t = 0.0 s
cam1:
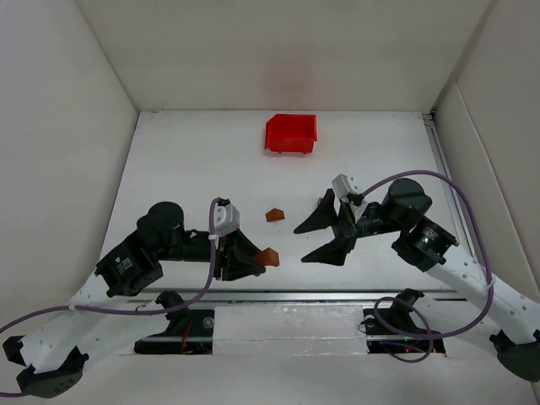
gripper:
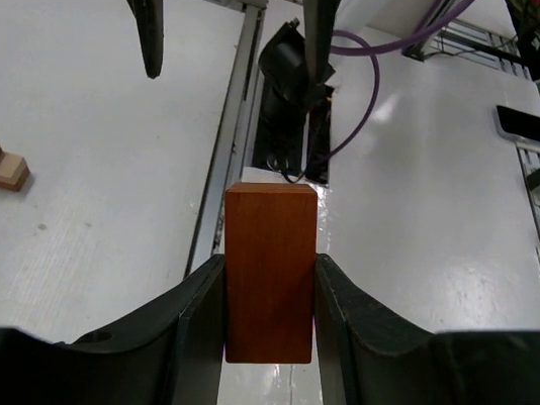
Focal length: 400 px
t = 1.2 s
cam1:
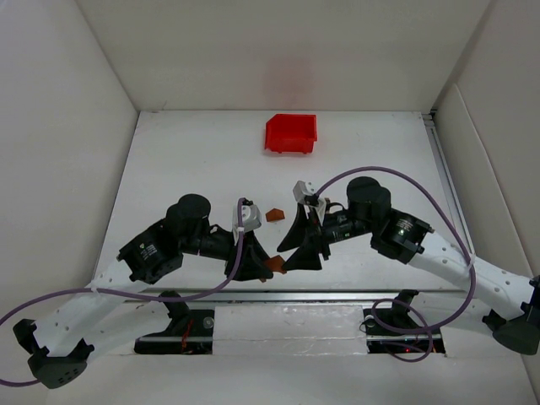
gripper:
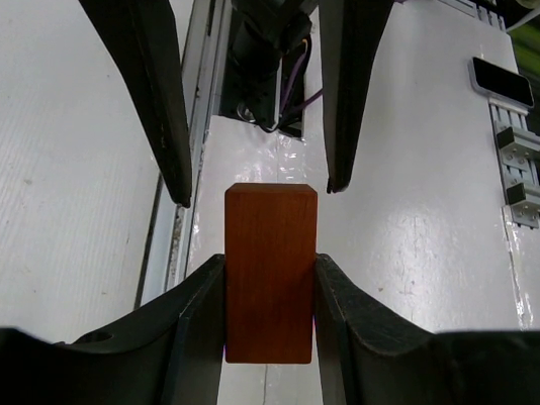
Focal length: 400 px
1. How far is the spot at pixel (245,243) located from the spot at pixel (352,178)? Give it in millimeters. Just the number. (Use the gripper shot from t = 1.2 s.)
423
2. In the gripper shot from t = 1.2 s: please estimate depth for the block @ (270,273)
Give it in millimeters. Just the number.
130
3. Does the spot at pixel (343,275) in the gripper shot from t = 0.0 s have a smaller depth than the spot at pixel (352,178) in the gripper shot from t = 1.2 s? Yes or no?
Yes
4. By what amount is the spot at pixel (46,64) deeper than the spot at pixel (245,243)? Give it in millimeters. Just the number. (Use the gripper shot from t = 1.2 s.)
305
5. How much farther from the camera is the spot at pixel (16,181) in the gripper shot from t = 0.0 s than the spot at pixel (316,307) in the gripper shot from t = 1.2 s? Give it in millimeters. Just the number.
315
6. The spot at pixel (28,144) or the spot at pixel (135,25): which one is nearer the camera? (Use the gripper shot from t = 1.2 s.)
spot at pixel (135,25)
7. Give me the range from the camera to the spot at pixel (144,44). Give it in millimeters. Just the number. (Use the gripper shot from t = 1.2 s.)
101
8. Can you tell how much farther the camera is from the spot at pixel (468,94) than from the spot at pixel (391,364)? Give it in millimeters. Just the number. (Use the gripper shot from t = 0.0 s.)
732
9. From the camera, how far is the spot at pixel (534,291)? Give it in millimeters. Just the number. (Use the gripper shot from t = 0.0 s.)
575
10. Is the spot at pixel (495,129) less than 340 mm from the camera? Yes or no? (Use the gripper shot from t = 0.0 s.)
No
